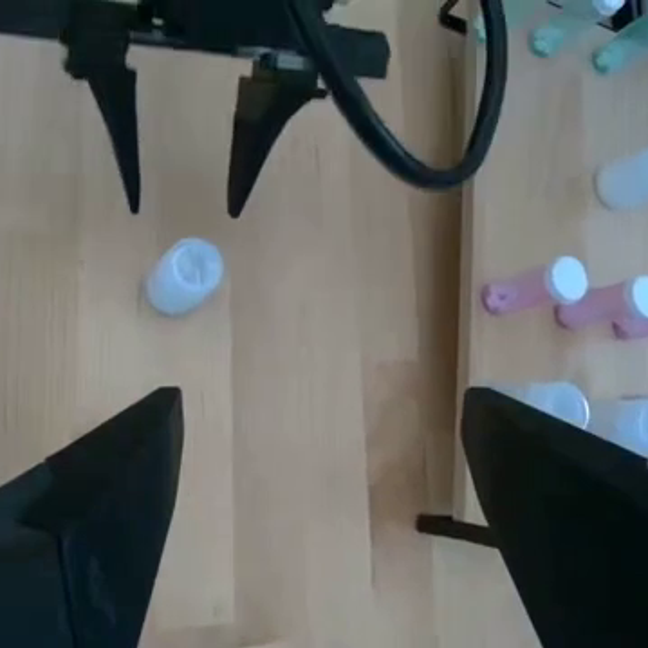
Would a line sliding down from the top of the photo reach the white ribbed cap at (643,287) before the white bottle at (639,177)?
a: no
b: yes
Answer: a
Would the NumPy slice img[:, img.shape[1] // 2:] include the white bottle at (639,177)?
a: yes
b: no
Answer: a
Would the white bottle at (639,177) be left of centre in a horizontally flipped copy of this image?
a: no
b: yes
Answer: b
